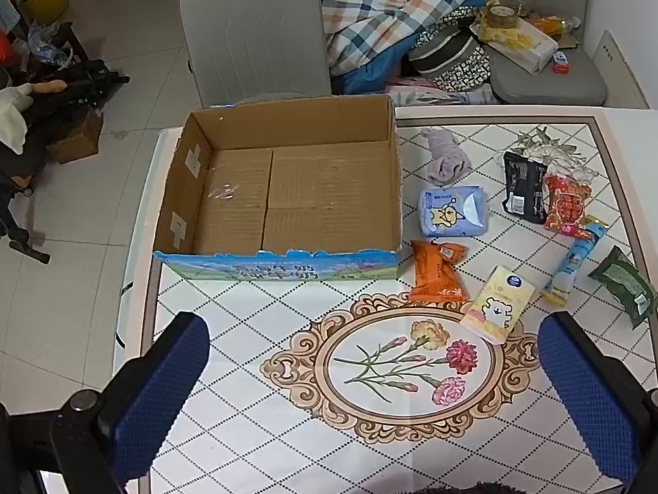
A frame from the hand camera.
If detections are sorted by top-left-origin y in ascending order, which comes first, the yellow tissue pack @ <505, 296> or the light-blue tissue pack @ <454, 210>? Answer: the light-blue tissue pack
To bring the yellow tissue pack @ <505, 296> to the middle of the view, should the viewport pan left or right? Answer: right
